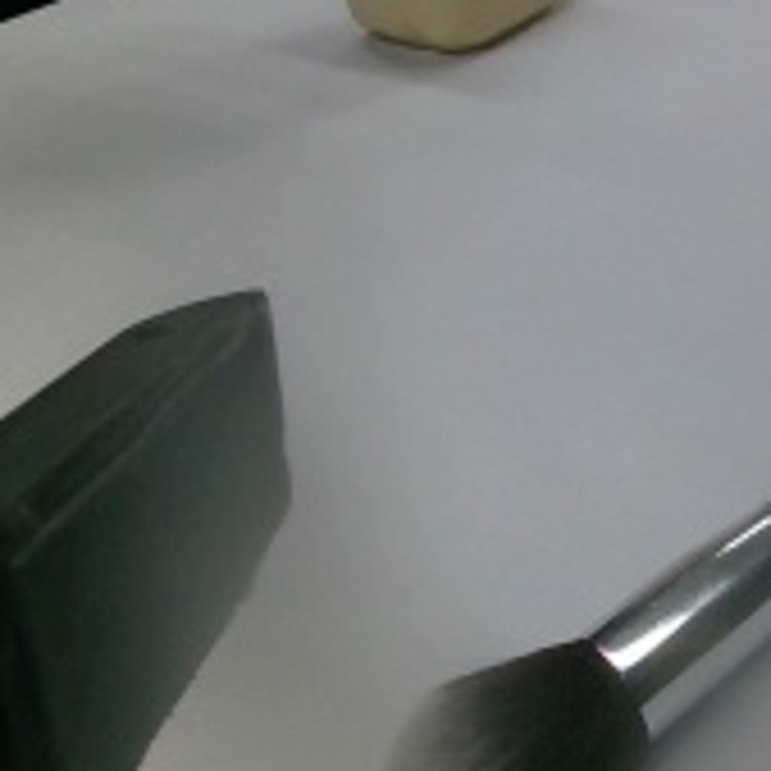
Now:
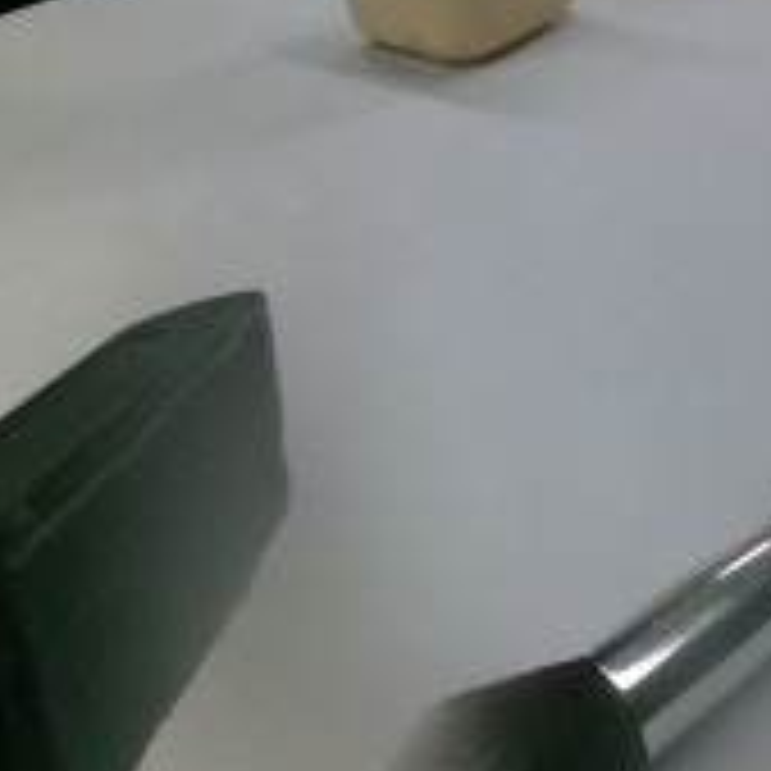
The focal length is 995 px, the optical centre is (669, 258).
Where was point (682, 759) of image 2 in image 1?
[683, 739]
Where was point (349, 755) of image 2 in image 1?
[354, 741]
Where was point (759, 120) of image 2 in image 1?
[759, 98]
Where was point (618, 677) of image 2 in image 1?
[617, 658]
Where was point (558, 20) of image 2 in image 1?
[557, 4]
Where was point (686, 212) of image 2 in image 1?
[686, 192]
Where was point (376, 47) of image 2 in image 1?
[375, 39]
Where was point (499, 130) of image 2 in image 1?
[498, 116]
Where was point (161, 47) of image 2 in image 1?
[163, 47]
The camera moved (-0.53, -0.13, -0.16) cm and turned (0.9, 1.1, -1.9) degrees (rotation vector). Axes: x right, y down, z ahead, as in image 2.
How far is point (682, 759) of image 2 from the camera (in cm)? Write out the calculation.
Match in image 1: (683, 739)
Lens distortion: small
With the camera's turn undone = (683, 739) rotated by (-0.9, -1.1, 1.9) degrees = (648, 758)
Parallax in x = 648 − 682 = -34 px
Pixels from centre = 648 − 669 = -21 px
Depth = (focal length × move right − pixels from centre × move ahead) ÷ parallax = (995 × (-0.53) − (-21) × (-0.16)) ÷ (-34) = (-527.35 − 3.36) ÷ (-34) = -530.71 ÷ (-34) = 15.6 cm
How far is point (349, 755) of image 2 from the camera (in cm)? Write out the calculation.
Match in image 1: (354, 741)
Lens distortion: small
With the camera's turn undone = (354, 741) rotated by (-0.9, -1.1, 1.9) degrees = (314, 752)
Parallax in x = 314 − 349 = -35 px
Pixels from centre = 314 − 669 = -355 px
Depth = (focal length × move right − pixels from centre × move ahead) ÷ parallax = (995 × (-0.53) − (-355) × (-0.16)) ÷ (-35) = (-527.35 − 56.8) ÷ (-35) = -584.15 ÷ (-35) = 16.7 cm
